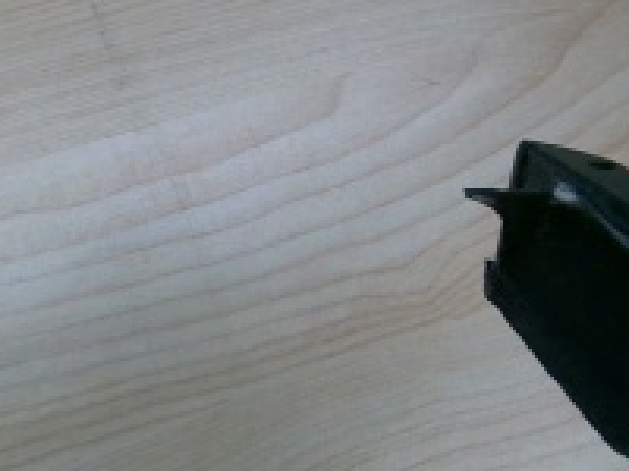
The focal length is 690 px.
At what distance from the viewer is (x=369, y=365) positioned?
193 mm

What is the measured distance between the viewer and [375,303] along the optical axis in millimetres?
200

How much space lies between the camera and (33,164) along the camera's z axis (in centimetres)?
19.5

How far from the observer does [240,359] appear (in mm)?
186

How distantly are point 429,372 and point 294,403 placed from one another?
0.038 meters

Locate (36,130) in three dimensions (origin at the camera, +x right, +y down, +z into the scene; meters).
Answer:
(-0.086, -0.033, 0.199)

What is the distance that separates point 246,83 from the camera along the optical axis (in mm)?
221

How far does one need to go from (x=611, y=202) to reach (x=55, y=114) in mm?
165

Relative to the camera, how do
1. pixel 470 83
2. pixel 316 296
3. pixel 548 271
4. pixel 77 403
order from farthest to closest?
pixel 470 83
pixel 316 296
pixel 77 403
pixel 548 271

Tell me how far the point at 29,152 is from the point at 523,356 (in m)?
0.154

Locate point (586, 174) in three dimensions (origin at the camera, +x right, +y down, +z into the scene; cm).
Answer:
(3.5, -0.8, 9.7)

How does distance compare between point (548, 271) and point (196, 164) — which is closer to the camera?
point (548, 271)

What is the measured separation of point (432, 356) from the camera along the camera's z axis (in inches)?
7.78

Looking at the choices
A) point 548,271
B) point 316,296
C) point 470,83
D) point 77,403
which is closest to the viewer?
point 548,271

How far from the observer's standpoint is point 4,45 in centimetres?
20.9

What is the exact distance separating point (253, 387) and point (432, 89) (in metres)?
0.116

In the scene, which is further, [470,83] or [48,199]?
[470,83]

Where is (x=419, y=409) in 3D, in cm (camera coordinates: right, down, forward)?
(2.7, 4.6, 19.1)

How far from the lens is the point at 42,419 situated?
16.9 centimetres

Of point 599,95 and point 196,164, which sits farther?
point 599,95

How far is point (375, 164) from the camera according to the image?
0.716 ft

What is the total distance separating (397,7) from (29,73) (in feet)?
0.423

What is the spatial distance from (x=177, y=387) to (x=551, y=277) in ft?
0.360
